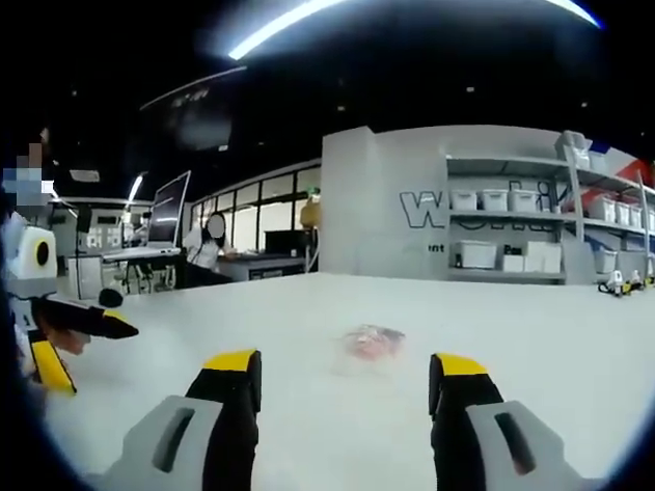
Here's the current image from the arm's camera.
Is it the case that the spot at pixel x=326, y=421 is closer to the camera than the spot at pixel x=389, y=173?
Yes
Note to self: check how much farther the spot at pixel x=298, y=84 is from the camera than the spot at pixel x=179, y=271. [metres]
Around 1.44 m
Of the spot at pixel x=202, y=268 and the spot at pixel x=413, y=228, which lies nearer to the camera?
The spot at pixel x=202, y=268
Does the spot at pixel x=304, y=264 lie beyond 1.8 m of the camera?
Yes
Estimate, in the real 3D scene, the distance from the spot at pixel x=298, y=84 to the spot at pixel x=389, y=173. [metres]
Around 1.72 m
